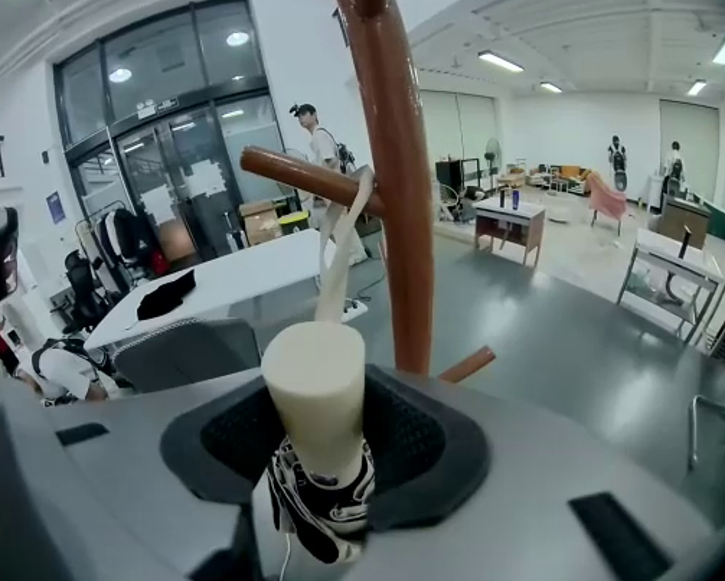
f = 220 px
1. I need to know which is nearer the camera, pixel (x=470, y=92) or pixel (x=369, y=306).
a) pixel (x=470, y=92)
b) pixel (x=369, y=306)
b
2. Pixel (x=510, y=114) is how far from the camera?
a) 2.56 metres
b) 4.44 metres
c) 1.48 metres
b
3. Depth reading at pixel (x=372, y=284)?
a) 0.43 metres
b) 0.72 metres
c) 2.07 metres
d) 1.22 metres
c
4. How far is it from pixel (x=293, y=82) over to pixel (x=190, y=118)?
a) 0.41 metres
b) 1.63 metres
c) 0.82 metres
b
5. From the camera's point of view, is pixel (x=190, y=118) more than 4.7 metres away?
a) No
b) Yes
a
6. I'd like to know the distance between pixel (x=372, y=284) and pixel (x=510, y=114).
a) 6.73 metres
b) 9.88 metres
a
